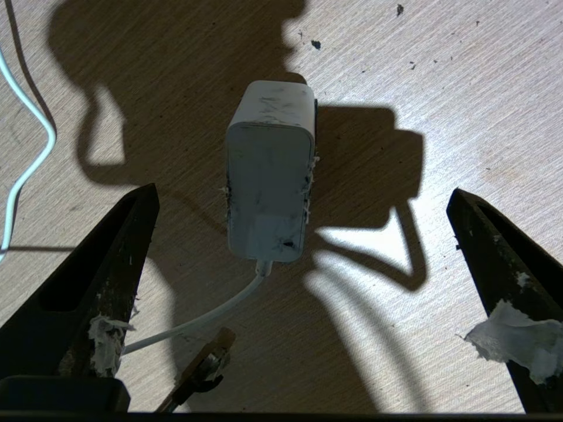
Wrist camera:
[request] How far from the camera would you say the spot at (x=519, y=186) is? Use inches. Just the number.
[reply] 7.2
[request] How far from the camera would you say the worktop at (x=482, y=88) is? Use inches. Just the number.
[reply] 6.8
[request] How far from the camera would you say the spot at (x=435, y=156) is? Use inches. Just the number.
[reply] 7.2
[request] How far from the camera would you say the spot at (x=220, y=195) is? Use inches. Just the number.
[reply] 7.6
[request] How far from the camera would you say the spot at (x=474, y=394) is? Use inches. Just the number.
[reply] 8.4
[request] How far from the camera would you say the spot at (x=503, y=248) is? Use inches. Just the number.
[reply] 3.9
